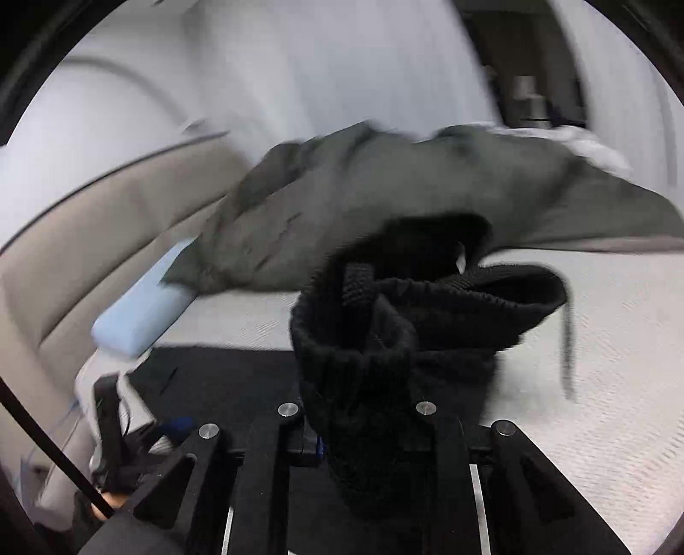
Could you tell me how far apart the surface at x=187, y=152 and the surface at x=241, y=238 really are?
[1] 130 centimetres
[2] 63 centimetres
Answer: 1
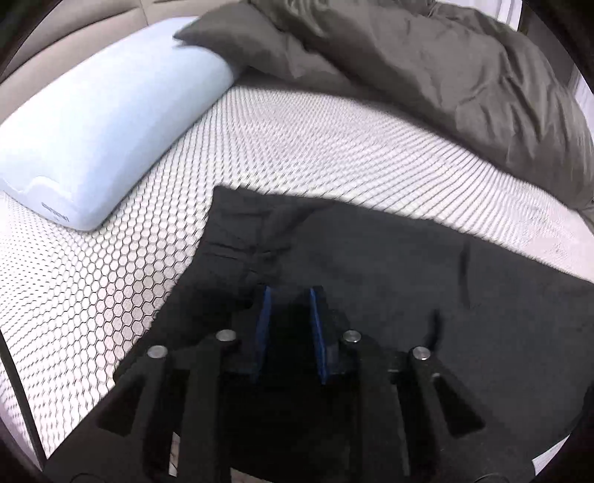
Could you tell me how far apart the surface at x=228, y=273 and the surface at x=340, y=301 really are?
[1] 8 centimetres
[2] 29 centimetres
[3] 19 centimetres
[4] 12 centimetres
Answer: 1
